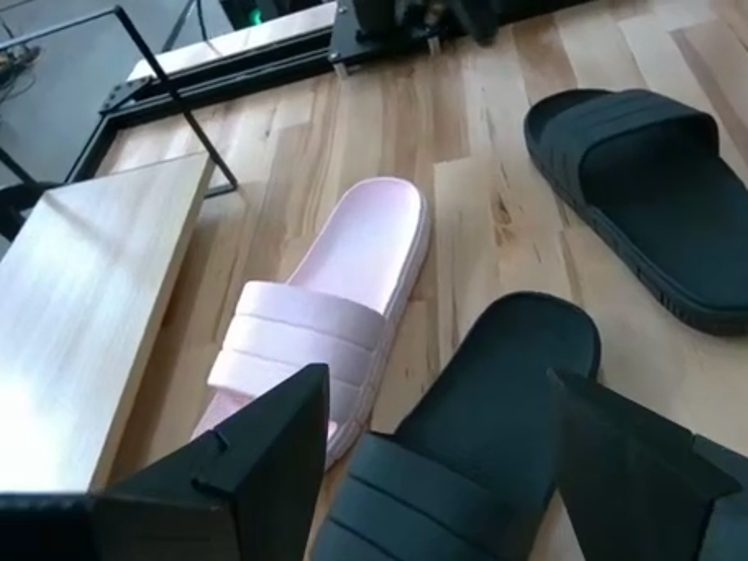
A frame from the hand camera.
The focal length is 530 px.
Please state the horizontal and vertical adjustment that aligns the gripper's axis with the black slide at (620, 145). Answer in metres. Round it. right by 0.14 and up by 0.03
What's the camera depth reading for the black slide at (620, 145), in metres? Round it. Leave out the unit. 0.35
